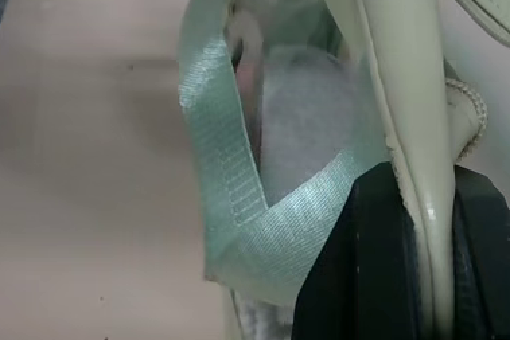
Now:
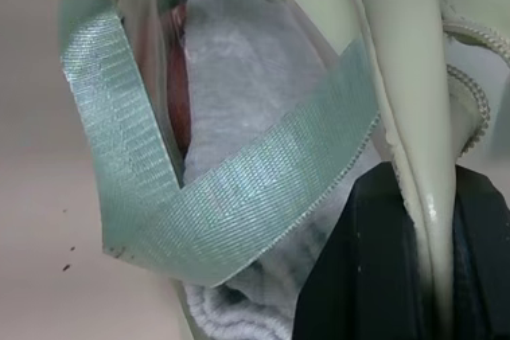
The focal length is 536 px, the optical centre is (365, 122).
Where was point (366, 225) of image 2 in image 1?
on the gripper
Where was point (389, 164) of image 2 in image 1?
on the gripper
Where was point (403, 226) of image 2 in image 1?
on the gripper
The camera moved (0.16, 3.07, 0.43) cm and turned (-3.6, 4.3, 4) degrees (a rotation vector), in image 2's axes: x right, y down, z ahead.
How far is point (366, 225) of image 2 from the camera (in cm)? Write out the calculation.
Match in image 1: it moves with the camera, so can't triangulate
Depth by eye: about 6.9 cm
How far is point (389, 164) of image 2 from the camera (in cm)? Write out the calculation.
Match in image 1: it moves with the camera, so can't triangulate
Depth by eye: about 8.4 cm
